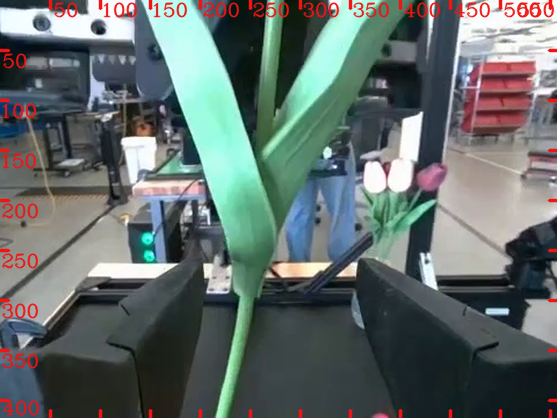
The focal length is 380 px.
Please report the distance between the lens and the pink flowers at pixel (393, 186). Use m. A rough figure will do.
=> 0.6
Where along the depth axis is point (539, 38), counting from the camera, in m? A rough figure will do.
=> 4.8
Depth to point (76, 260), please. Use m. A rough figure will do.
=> 2.9
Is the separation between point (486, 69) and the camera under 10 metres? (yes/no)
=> Yes
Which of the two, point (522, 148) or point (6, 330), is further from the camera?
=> point (522, 148)
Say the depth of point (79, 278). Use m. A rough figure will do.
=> 2.6
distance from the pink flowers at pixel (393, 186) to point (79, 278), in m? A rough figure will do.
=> 2.7
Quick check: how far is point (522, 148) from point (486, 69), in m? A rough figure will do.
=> 1.2
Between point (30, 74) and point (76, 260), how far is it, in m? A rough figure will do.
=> 3.2
